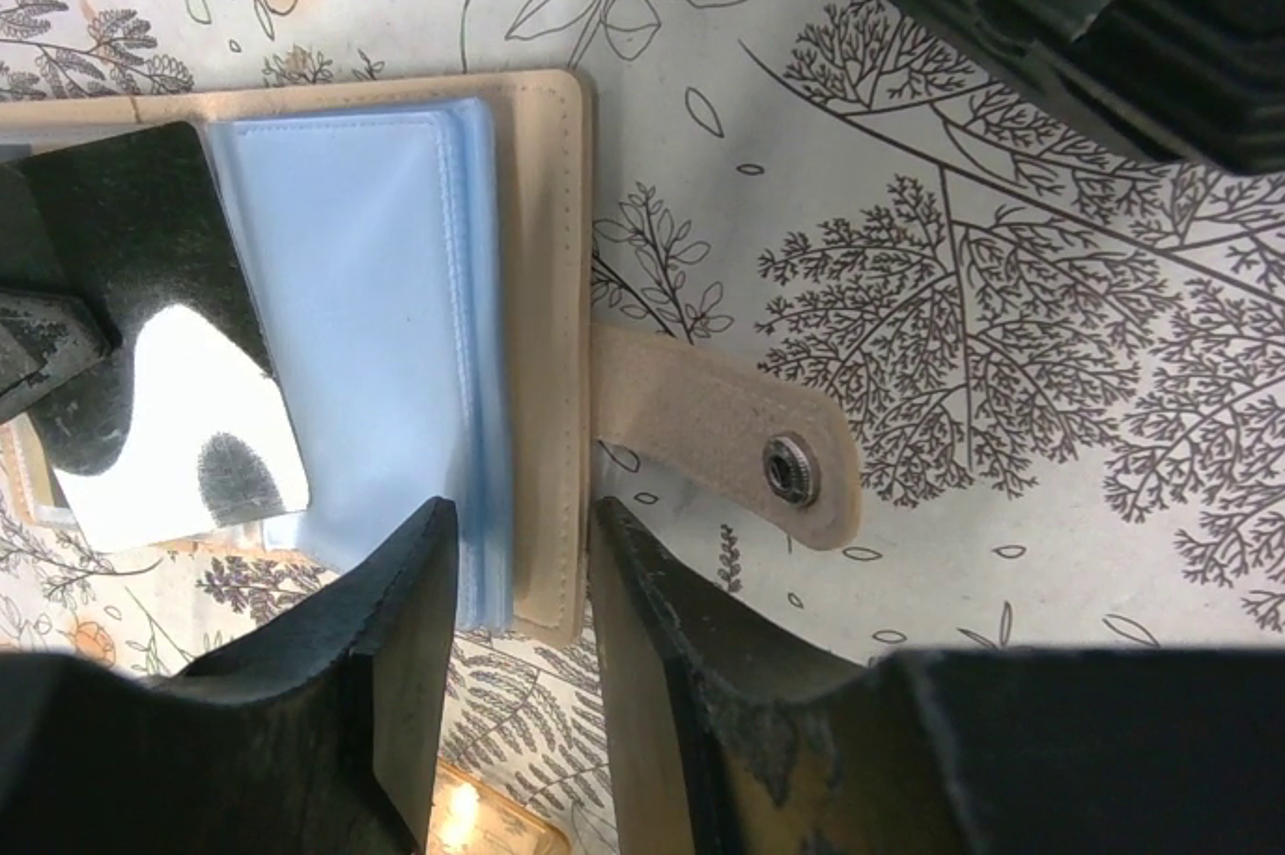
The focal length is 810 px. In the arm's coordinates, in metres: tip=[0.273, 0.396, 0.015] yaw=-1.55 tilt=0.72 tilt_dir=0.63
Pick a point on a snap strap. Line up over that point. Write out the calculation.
Snap strap: at (718, 435)
Spot straight below the gripper: (532, 507)
Gap right in the image ≈ 0.033 m
Gap up in the image ≈ 0.019 m
Image right, in the arm's axes = (cos(yaw), sin(yaw)) = (cos(-1.55), sin(-1.55)) = (0.021, -1.000)
Image up, in the arm's axes = (-sin(yaw), cos(yaw)) = (1.000, 0.021)
Move = gap right · image right + gap up · image up = 0.033 · (0.021, -1.000) + 0.019 · (1.000, 0.021) = (0.020, -0.033) m
Target = tip + move = (0.273, 0.396) + (0.020, -0.033) = (0.293, 0.363) m
Length of the move = √(0.020² + (-0.033)²) = 0.039 m
Lined up to begin with (within 0.02 m)? 0.039 ≥ 0.02, so no
